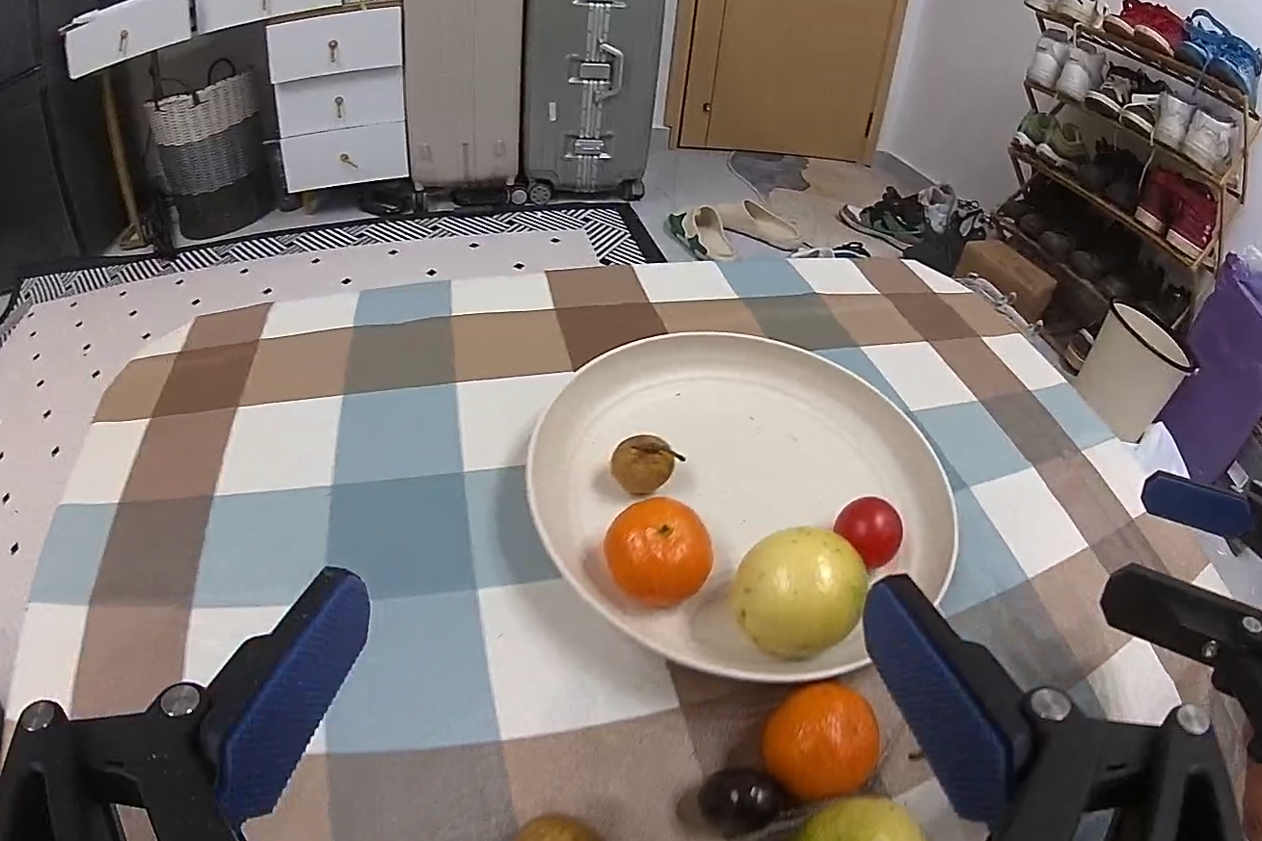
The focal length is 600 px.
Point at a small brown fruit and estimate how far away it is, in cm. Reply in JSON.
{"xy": [643, 462], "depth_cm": 30.2}
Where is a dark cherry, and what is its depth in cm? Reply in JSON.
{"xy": [738, 802], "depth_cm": 18.1}
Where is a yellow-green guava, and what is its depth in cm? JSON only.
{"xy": [800, 592], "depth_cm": 22.1}
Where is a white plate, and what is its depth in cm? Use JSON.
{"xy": [728, 388], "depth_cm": 38.1}
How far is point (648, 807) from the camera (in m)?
0.20
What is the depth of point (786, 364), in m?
0.38
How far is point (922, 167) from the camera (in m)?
2.41
